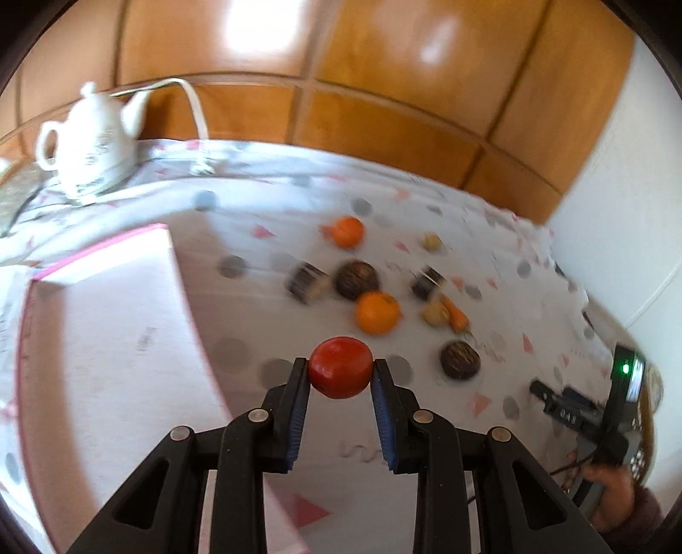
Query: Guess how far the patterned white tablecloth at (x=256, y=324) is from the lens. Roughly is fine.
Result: Its depth is about 8 inches.
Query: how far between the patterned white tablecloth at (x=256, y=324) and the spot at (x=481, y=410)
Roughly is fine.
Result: Around 9 inches, point to point.
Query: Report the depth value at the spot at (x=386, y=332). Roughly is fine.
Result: Depth: 9 inches.
